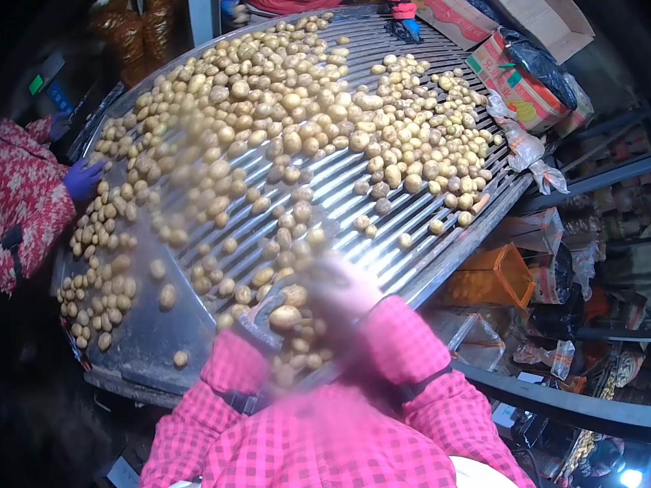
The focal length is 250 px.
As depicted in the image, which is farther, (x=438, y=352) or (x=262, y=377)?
(x=262, y=377)

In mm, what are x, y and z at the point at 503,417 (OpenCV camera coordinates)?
(982, 956, 882)

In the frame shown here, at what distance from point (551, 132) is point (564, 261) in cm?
91.2

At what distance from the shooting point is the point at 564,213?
5.307ft

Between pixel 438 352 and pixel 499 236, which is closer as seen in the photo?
pixel 438 352

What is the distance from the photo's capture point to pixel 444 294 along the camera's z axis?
1308 mm

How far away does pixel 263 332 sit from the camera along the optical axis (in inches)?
15.00

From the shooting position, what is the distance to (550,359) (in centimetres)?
99.6

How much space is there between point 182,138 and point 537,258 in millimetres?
2005

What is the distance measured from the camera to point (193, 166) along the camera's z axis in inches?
20.12

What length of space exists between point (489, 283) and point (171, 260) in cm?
148.1

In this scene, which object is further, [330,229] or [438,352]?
[330,229]

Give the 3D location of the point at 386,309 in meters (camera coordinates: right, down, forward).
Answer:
(0.090, 0.096, 0.352)

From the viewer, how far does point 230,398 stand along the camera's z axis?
320mm

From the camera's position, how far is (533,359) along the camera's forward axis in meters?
1.185

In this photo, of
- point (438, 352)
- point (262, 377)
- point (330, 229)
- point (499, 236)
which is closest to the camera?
point (438, 352)

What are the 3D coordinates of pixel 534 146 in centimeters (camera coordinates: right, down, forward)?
(73.9, -39.2, 62.8)

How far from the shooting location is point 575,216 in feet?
4.977

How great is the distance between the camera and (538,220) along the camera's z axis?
1.105 m

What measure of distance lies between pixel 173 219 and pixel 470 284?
4.685ft

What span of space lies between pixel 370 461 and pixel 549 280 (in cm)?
172.8

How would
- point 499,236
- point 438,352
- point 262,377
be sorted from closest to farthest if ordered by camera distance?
point 438,352 → point 262,377 → point 499,236

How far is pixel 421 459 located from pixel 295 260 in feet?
1.394
